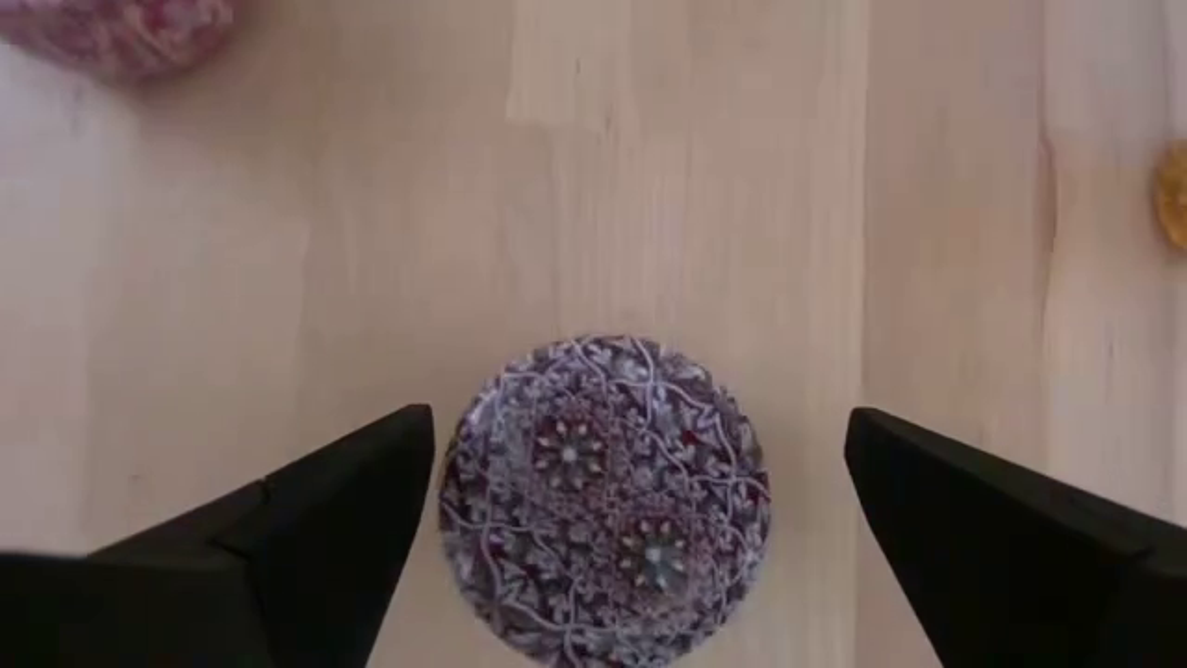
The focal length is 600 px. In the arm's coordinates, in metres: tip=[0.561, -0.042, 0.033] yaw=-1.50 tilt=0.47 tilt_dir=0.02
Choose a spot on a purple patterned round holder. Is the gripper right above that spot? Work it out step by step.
Purple patterned round holder: pixel (603, 492)
Spot straight below the gripper: (649, 433)
Offset right in the image ≈ -0.009 m
Offset up in the image ≈ -0.010 m
Image right, in the arm's axes = (cos(yaw), sin(yaw)) = (cos(-1.50), sin(-1.50)) = (0.071, -0.997)
Image up, in the arm's axes = (-sin(yaw), cos(yaw)) = (0.997, 0.071)
Move = offset right * image right + offset up * image up = -0.009 * (0.071, -0.997) + (-0.010) * (0.997, 0.071) = (-0.011, 0.008) m
Goal = tip + move = (0.561, -0.042) + (-0.011, 0.008) = (0.550, -0.034) m
Distance to move = sqrt((-0.011)^2 + 0.008^2) = 0.014 m
Lined up (within 0.02 m)? 0.014 < 0.02, so yes
